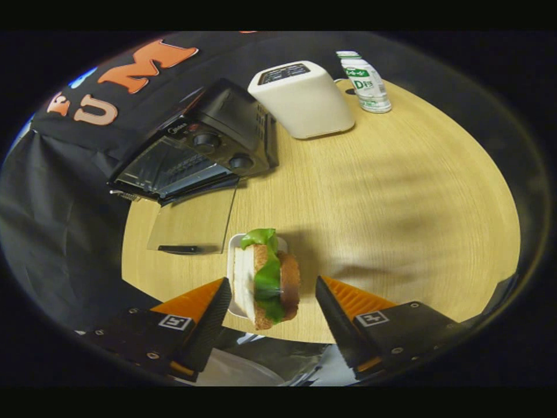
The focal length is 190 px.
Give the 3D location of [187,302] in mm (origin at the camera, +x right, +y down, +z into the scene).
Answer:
(-58, 68, 97)

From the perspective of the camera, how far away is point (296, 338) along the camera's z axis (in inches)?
8.26

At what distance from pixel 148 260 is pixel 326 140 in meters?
0.59

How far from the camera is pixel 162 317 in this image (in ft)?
0.22

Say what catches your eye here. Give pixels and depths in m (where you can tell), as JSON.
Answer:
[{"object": "black toaster oven", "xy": [220, 125], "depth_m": 0.221}, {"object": "green label", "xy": [366, 83]}, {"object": "round wooden table", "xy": [388, 192], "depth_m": 0.228}, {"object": "white pop-up toaster", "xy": [304, 101], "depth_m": 0.230}, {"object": "small white plate", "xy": [232, 306]}]

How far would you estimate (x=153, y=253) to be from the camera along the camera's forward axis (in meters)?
0.45

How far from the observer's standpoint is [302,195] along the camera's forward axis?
0.29 m

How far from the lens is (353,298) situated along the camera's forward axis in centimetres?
10.3

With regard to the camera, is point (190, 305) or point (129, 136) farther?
point (129, 136)

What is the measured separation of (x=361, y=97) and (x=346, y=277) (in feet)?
1.08

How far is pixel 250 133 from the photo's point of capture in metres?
0.28

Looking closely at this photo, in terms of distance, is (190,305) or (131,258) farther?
(131,258)

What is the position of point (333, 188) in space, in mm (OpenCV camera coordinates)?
(80, -35, 269)

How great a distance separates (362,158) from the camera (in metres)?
0.26

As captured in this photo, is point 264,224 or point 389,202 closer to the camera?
point 389,202

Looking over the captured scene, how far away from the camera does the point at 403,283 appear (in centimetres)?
17.9

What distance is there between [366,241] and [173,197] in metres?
0.43

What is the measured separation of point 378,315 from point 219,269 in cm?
29.8
